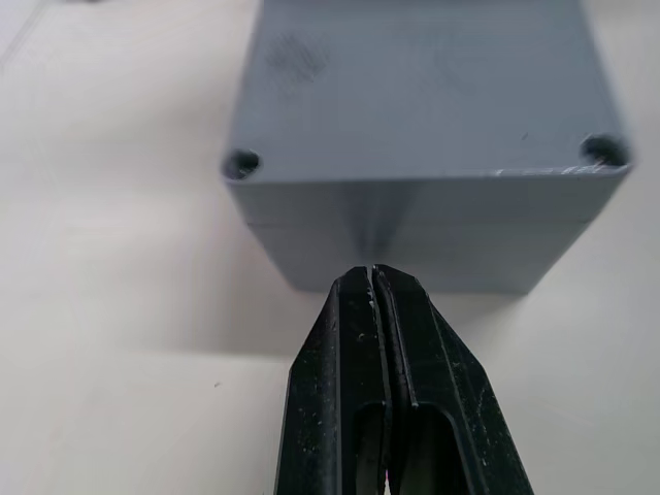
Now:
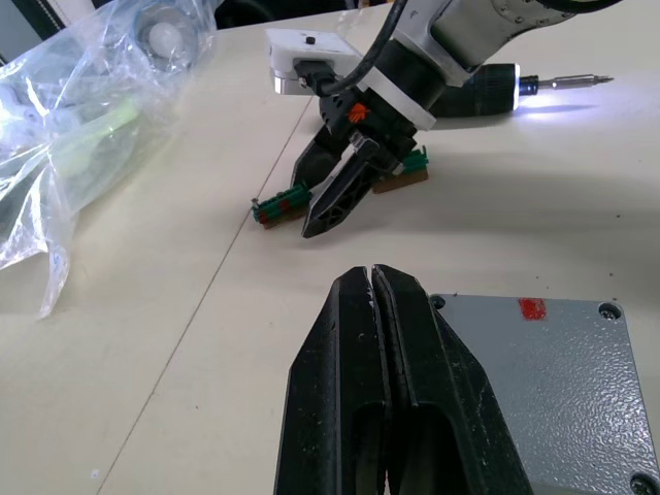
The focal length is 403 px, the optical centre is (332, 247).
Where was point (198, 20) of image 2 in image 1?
out of view
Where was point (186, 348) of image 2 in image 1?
out of view
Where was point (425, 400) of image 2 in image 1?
on the gripper
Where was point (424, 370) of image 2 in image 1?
on the gripper
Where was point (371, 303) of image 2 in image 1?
on the gripper
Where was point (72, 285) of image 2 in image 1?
out of view
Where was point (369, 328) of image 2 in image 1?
on the gripper
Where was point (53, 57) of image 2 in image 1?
out of view
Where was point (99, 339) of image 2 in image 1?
out of view
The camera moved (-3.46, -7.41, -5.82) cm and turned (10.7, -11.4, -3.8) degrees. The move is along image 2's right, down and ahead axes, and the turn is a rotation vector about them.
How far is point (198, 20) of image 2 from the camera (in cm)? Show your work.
Same point in image 1: out of view, so can't triangulate
Depth ~ 51.4 cm
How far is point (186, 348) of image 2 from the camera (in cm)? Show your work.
Same point in image 1: out of view, so can't triangulate
Depth ~ 26.1 cm
